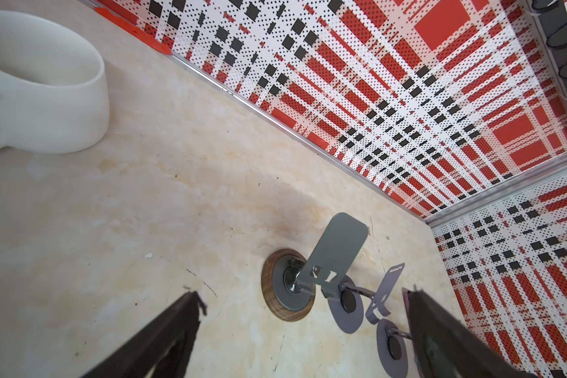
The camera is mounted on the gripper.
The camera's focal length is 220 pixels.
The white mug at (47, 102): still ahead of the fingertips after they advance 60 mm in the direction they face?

yes

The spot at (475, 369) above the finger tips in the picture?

no

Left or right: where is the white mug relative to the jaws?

left

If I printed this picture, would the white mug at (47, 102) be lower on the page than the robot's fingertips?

no

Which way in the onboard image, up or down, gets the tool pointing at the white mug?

up

